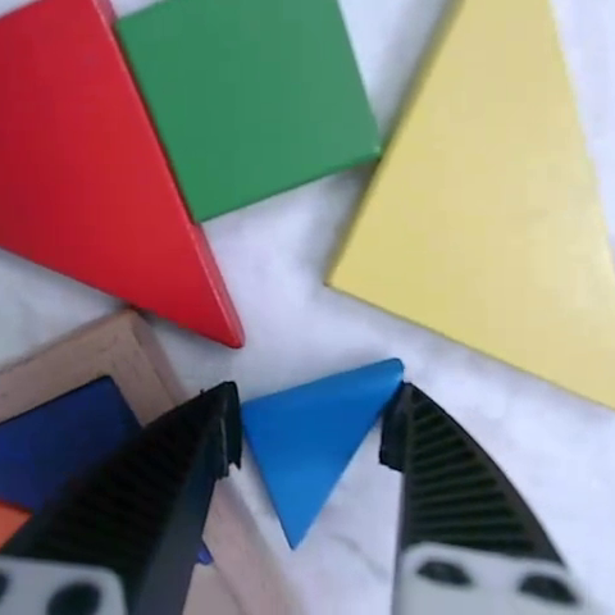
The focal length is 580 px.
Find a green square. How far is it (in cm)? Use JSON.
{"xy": [241, 104], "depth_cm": 8.8}
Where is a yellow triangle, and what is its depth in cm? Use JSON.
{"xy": [504, 218], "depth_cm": 9.2}
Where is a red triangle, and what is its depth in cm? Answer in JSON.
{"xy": [44, 168], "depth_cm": 9.1}
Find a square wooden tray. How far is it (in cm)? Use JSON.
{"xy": [113, 338], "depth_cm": 10.3}
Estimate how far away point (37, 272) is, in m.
0.107
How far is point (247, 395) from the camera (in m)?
0.114
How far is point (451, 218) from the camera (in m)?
0.093
